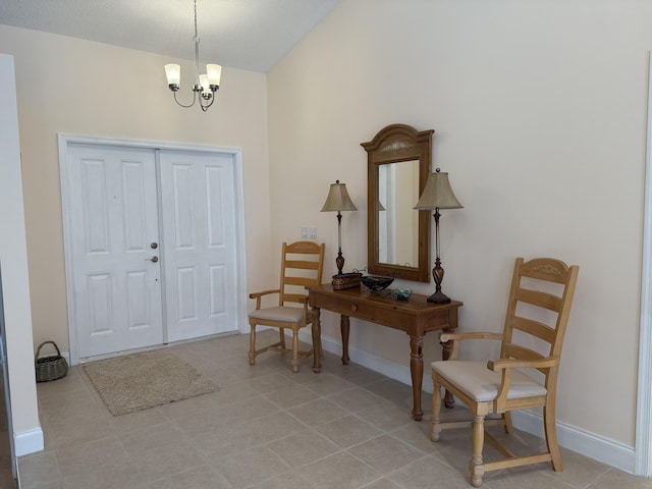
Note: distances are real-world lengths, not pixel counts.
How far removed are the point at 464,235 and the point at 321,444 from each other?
5.31 ft

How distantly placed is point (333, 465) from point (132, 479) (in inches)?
41.1

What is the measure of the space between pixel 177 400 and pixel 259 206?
7.93ft

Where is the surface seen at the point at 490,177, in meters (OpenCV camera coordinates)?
(1.05, -0.42, 2.94)

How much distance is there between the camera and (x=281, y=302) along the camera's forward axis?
4.46m

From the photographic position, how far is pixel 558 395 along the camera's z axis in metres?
2.65

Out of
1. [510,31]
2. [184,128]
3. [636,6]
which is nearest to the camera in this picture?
[636,6]

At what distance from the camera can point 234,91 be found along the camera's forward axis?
4.92m

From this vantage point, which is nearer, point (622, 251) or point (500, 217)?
point (622, 251)

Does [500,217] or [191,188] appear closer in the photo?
[500,217]

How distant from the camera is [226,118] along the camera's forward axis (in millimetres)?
4875

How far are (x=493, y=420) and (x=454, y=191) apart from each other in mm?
1476

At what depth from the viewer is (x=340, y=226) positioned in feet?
13.7

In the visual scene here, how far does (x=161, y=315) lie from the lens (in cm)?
468

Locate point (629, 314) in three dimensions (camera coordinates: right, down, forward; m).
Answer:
(1.53, 0.35, 2.34)

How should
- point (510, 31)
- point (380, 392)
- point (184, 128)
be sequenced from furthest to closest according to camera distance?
1. point (184, 128)
2. point (380, 392)
3. point (510, 31)

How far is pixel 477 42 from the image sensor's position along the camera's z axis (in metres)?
2.98

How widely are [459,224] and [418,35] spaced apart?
1.42 m

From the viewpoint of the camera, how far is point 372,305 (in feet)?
10.6

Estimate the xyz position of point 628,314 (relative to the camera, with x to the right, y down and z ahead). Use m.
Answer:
(1.52, 0.35, 2.34)

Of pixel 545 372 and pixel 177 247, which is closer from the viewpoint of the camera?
pixel 545 372

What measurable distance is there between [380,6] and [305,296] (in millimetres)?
2493

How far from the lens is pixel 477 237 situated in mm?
3049
